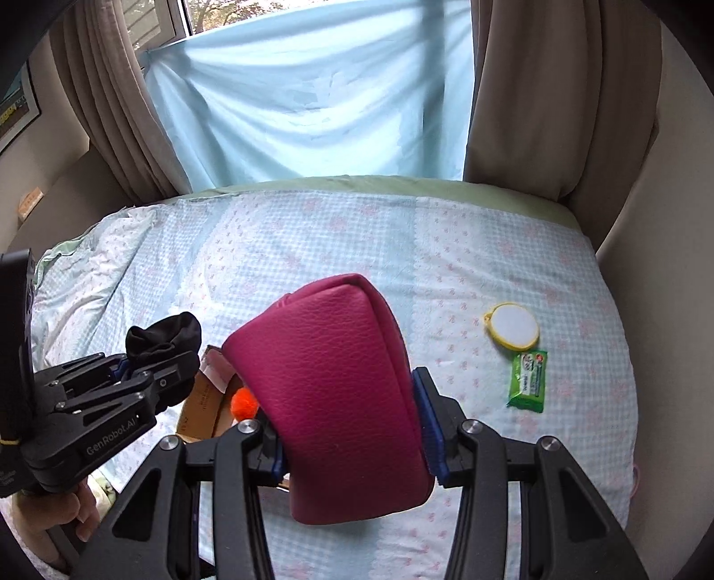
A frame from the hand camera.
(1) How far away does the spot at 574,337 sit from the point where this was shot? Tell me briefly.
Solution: The camera sees the spot at 574,337 at a depth of 45.0 centimetres.
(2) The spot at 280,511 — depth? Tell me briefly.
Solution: Looking through the camera, the spot at 280,511 is about 35.7 centimetres away.
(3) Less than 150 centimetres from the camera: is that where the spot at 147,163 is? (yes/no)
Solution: yes
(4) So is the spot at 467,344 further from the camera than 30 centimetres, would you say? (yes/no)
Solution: yes
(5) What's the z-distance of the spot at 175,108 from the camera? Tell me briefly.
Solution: In camera coordinates, the spot at 175,108 has a depth of 76.4 centimetres.
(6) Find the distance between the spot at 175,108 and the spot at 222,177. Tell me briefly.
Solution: From the spot at 175,108 to the spot at 222,177 it is 45.6 centimetres.
